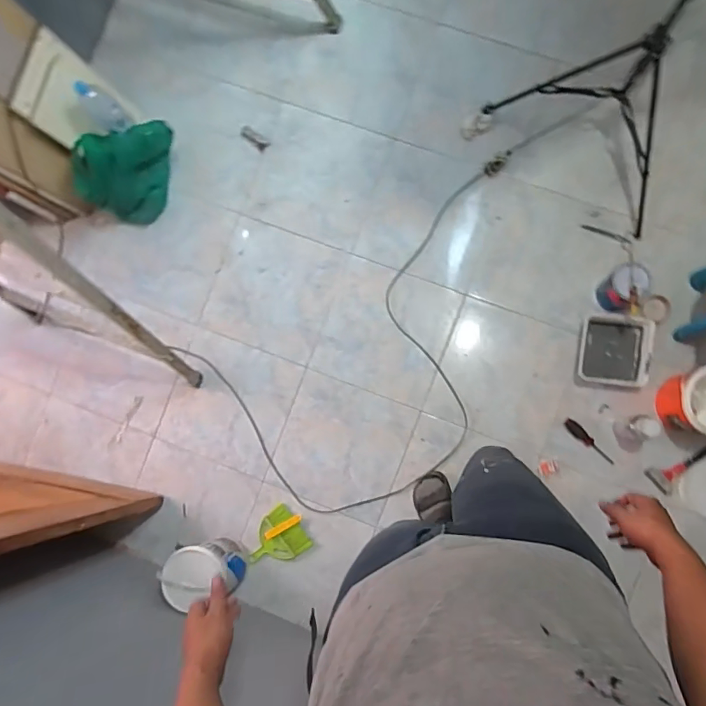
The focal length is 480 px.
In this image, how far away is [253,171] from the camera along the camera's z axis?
1.693 meters

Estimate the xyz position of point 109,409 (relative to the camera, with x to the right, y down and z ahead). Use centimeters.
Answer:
(-84.1, 21.1, 173.7)

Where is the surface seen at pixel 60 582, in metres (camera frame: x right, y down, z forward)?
(-0.789, 0.629, 1.304)

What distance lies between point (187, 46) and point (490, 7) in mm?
1029

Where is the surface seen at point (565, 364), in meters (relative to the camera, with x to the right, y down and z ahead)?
(0.656, 0.042, 1.453)

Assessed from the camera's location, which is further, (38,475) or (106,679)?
(38,475)

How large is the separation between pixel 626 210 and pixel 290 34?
125.1cm

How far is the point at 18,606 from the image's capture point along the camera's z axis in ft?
3.642

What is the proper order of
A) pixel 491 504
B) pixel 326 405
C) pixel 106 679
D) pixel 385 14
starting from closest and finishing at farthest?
1. pixel 491 504
2. pixel 106 679
3. pixel 326 405
4. pixel 385 14

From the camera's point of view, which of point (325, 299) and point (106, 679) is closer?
point (106, 679)

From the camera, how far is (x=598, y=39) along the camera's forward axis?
1.563 m

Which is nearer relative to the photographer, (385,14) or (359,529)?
(359,529)

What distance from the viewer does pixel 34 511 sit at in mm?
1230

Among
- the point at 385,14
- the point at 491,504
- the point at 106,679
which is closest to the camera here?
the point at 491,504

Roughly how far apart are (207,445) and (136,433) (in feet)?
0.790

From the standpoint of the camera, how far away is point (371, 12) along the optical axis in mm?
1733

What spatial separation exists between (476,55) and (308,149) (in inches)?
24.37

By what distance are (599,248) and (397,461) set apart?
35.45 inches

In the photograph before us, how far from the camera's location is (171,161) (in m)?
1.701

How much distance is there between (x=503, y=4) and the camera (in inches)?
66.51

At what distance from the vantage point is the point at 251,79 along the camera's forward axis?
178.9 cm

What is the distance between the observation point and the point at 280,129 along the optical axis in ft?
5.617

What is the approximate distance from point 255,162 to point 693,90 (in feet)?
4.451
